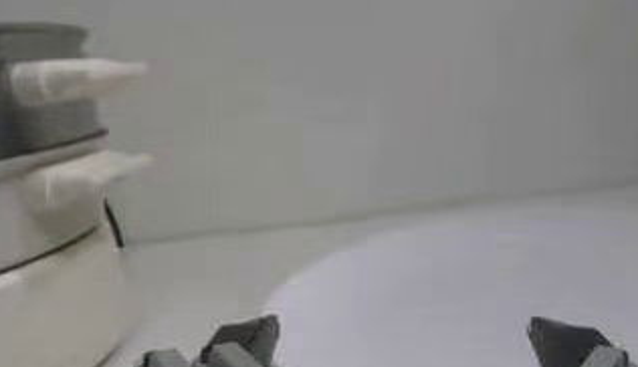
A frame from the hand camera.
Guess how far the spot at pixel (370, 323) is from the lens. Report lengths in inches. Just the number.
17.1
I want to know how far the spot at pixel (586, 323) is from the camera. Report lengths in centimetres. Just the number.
38.9
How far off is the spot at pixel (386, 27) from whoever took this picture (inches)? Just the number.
27.0
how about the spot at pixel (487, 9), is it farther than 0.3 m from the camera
yes
